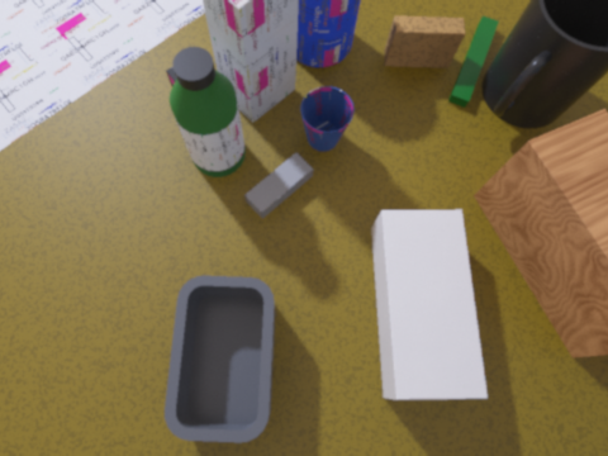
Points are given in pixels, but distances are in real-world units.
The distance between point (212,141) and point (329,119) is 5 in.
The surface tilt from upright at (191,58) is 90 degrees.
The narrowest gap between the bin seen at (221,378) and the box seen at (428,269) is 4 in.
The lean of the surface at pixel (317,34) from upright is 0 degrees.
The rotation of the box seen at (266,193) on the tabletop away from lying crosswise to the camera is 43 degrees.
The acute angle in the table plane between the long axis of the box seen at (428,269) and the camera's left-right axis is 89 degrees.
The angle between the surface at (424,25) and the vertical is 88 degrees.
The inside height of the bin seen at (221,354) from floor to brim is 2 in.
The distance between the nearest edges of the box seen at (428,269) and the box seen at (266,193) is 3 in.
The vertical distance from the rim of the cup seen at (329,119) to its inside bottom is 2 in.
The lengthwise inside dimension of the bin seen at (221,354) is 4 in.
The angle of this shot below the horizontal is 71 degrees.
